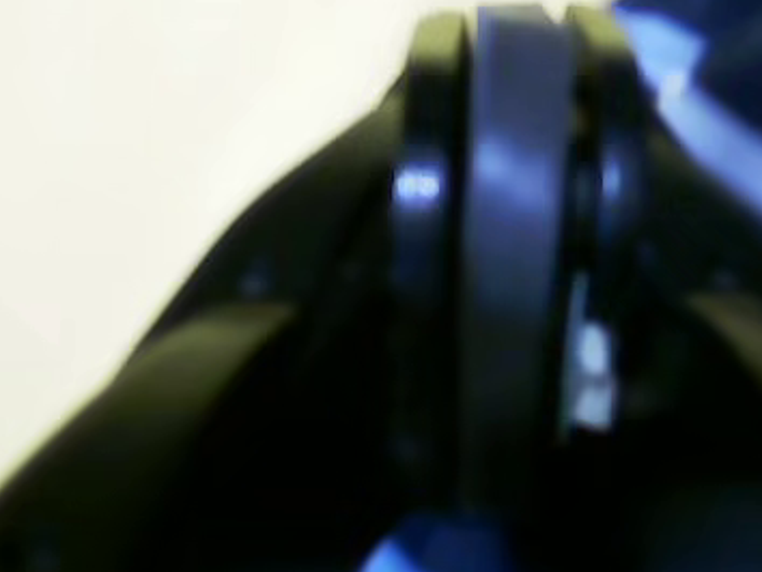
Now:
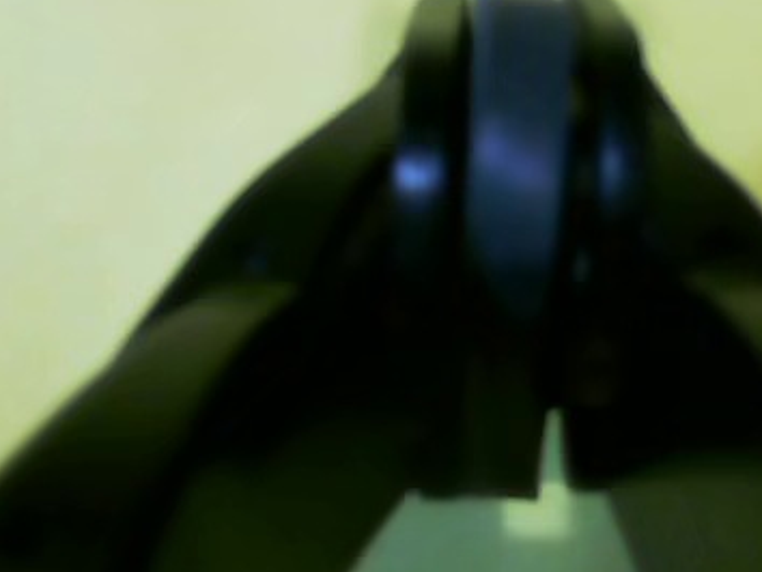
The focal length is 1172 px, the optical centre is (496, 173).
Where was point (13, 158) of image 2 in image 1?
out of view
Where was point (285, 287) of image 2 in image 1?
on the gripper
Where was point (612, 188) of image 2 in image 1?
on the gripper
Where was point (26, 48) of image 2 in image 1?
out of view
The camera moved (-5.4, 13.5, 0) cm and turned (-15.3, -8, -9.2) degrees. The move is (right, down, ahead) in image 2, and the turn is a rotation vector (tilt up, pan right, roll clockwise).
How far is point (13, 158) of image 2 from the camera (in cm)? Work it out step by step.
Match in image 1: out of view, so can't triangulate
Depth ≈ 15.5 cm
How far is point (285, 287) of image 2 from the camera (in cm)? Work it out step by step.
Match in image 1: it moves with the camera, so can't triangulate
Depth ≈ 8.5 cm
